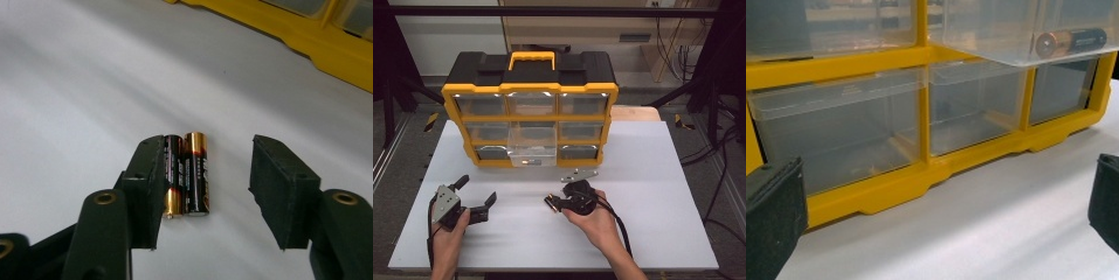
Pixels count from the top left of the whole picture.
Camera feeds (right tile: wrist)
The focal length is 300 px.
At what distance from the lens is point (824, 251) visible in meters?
0.198

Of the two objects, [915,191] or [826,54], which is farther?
[915,191]

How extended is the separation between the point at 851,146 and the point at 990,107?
5.45 inches

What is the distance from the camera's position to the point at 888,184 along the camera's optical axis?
229mm

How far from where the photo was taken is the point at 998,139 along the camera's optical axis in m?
0.302

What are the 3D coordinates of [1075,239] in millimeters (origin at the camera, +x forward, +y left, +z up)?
(211, -99, -69)

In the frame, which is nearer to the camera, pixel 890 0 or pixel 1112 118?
pixel 890 0

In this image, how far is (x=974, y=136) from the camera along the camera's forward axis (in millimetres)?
288

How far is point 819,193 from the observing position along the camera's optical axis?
0.214m

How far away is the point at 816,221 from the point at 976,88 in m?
0.170

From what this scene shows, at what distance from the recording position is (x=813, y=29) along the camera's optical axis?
17.3cm

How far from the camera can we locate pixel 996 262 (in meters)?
0.192

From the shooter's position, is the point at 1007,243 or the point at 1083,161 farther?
the point at 1083,161

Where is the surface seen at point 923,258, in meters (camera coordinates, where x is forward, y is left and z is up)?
(0.194, 0.006, -0.078)

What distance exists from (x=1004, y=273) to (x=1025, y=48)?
13.4 centimetres

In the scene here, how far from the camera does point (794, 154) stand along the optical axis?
0.193 meters

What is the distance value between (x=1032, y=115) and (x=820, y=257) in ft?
0.809
